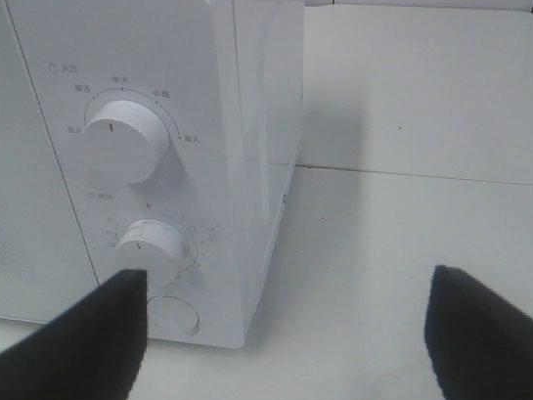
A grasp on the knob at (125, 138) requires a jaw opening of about 3 cm.
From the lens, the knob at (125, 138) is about 22 cm away.
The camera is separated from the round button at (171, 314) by 32 cm.
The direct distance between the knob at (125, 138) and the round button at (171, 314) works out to 14 cm.
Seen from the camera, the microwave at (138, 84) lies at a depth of 23 cm.
